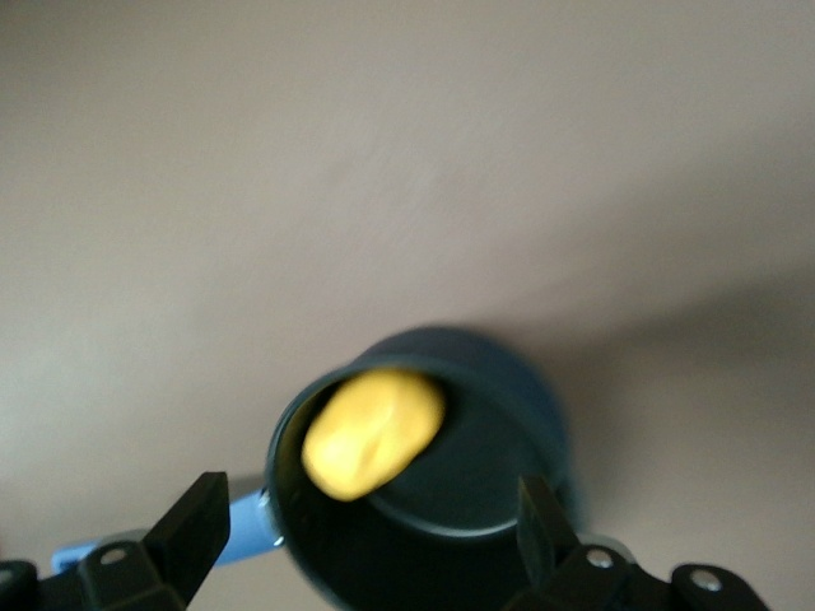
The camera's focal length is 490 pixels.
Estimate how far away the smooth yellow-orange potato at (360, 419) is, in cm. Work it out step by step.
Actual span ≈ 5.8 cm
Endpoints: (334, 395), (407, 464)
Apparent span = √((407 - 334)² + (464 - 395)²) = 100 px
Depth = focal length · actual span / apparent span = 490 · 5.8 / 100 = 28.4 cm
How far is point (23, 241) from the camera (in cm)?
40.6
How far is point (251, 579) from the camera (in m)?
0.413
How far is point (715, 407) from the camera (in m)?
0.278
